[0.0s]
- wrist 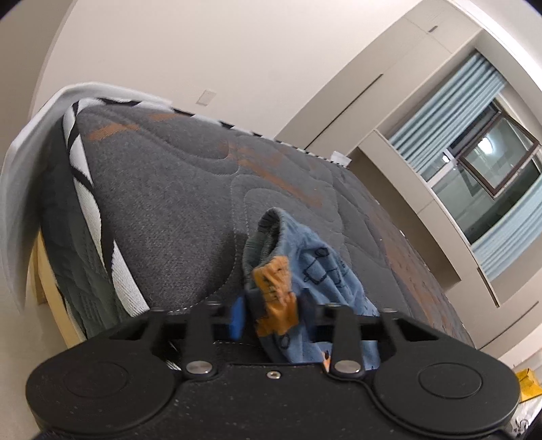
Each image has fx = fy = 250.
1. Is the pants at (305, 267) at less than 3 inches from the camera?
no
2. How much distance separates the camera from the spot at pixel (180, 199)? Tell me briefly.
It's roughly 6.9 inches from the lens.
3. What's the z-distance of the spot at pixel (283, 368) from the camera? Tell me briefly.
Roughly 2.4 inches.
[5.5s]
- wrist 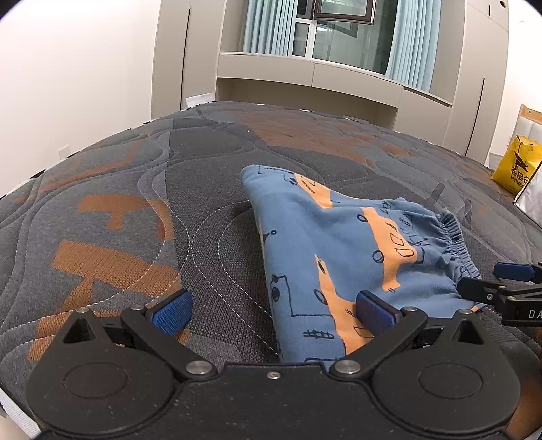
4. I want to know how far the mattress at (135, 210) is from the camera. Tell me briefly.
Close to 9.3 inches.
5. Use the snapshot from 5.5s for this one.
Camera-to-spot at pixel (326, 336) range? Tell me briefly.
It's roughly 4.8 inches from the lens.
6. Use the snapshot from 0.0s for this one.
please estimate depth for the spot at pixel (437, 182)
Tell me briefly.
83.5 inches or so.
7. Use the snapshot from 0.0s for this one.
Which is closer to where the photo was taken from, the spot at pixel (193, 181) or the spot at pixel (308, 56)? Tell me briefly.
That would be the spot at pixel (193, 181).
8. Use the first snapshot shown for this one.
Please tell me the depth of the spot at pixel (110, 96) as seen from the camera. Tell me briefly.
Close to 8.0 inches.
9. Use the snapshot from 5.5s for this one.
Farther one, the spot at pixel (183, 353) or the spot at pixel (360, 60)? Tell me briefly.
Farther: the spot at pixel (360, 60)
